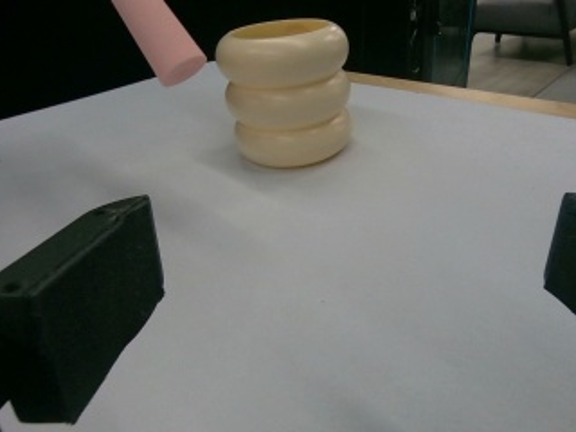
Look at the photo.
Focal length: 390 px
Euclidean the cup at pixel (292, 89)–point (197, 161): 11.7 centimetres.
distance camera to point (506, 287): 18.5 centimetres.
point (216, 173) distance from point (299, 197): 8.5 centimetres.
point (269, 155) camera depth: 31.3 centimetres.
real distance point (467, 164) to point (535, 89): 266.4 centimetres.
